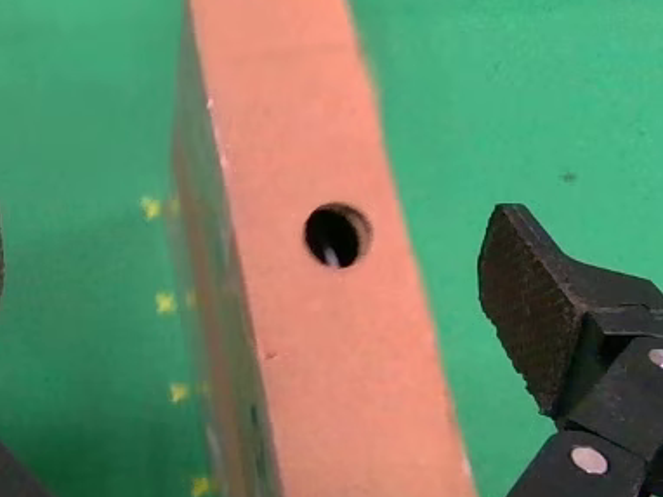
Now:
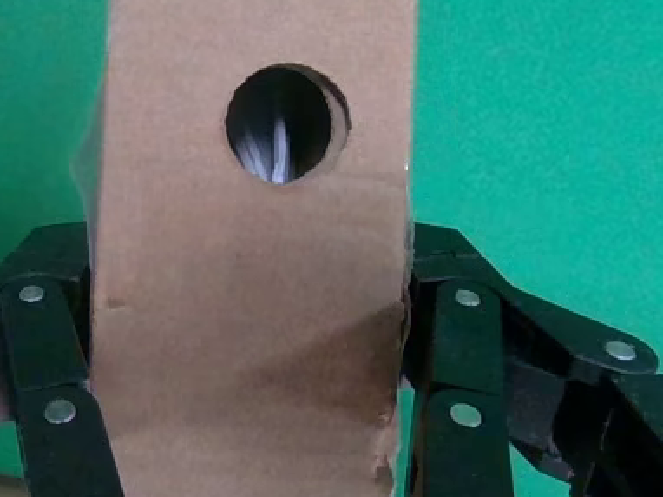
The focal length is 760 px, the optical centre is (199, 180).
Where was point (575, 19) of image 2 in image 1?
[468, 157]
